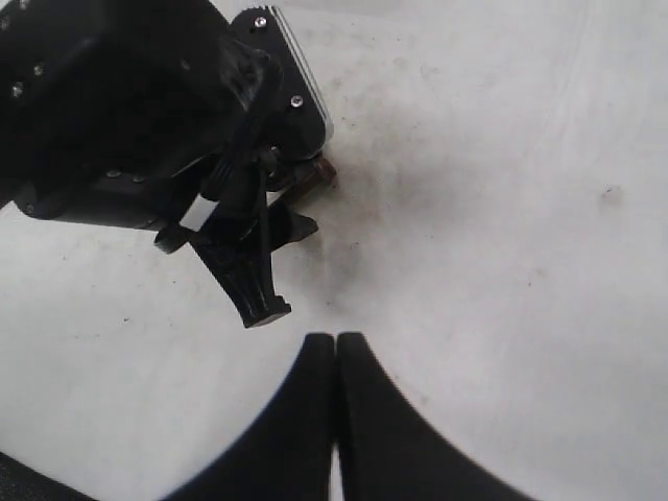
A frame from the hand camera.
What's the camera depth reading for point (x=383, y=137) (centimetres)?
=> 36.7 cm
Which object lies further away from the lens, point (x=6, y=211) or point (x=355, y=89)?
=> Point (x=6, y=211)
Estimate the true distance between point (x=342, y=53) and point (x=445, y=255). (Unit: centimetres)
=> 17.3 cm
